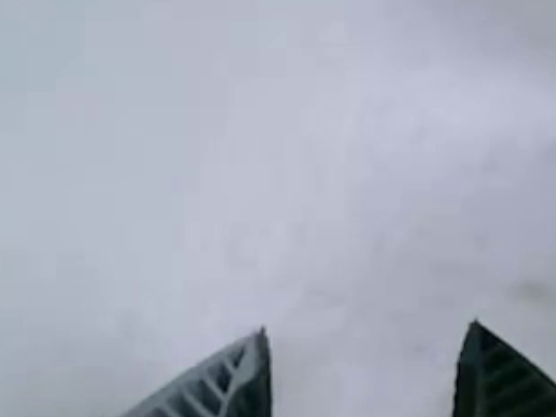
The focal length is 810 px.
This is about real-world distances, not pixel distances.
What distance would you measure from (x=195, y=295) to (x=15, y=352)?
0.185ft

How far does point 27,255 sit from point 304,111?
103mm

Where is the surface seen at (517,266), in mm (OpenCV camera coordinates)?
(67, 16, 224)

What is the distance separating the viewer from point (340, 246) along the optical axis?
24.2 centimetres

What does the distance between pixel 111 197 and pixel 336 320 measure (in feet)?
0.310

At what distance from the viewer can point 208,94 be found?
29.7cm

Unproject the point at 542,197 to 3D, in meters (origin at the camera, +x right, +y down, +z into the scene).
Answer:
(0.078, -0.003, 0.236)

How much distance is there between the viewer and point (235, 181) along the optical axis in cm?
26.8

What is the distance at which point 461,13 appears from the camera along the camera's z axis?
0.958 feet

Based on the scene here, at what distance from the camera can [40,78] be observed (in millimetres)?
325

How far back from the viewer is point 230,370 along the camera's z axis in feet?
0.391

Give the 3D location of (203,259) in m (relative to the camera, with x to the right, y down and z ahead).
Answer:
(-0.023, 0.016, 0.252)

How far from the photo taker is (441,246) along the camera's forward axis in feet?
0.767

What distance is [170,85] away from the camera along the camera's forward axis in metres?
0.304

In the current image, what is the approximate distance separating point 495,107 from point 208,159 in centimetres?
9.7

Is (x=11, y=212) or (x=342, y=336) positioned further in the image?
(x=11, y=212)

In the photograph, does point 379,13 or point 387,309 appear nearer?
point 387,309

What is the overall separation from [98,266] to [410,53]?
0.129 meters

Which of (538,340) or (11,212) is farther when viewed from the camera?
(11,212)

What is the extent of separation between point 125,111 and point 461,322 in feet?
0.492

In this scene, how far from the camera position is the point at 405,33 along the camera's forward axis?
0.961 ft
